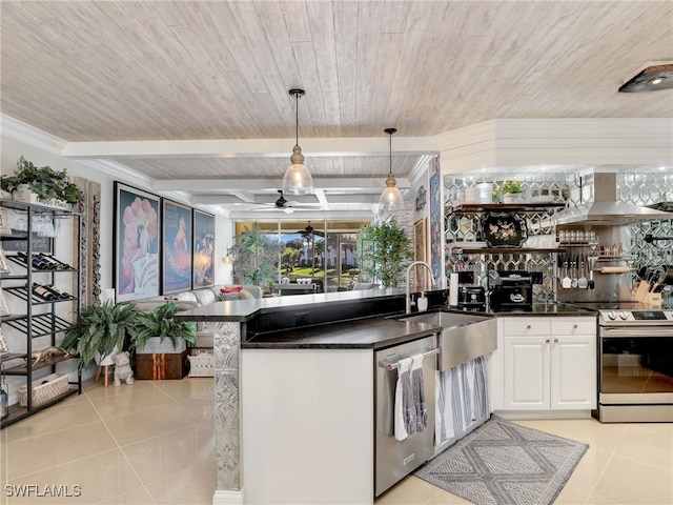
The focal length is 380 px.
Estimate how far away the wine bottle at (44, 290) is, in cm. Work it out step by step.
Endpoints: (32, 286), (55, 299)
True span ≈ 25.7 cm
Span in pixels = √((55 - 32)² + (299 - 286)²) = 26 px
Distance from the camera = focal length × true span / span in pixels = 380 × 25.7 / 26 = 375.6 cm
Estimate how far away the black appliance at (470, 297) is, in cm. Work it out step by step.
Endpoints: (458, 298), (485, 298)
True span ≈ 26.6 cm
Span in pixels = 485 - 458 = 27 px
Distance from the camera = focal length × true span / span in pixels = 380 × 26.6 / 27 = 374.4 cm
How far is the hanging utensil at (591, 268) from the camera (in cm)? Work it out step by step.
Endpoints: (593, 256), (590, 289)
True span ≈ 34.1 cm
Span in pixels = √((593 - 590)² + (289 - 256)²) = 33 px
Distance from the camera = focal length × true span / span in pixels = 380 × 34.1 / 33 = 392.7 cm
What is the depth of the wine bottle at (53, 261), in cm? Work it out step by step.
Endpoints: (40, 253), (69, 269)
True span ≈ 34.6 cm
Span in pixels = √((69 - 40)² + (269 - 253)²) = 33 px
Distance from the camera = focal length × true span / span in pixels = 380 × 34.6 / 33 = 398.4 cm
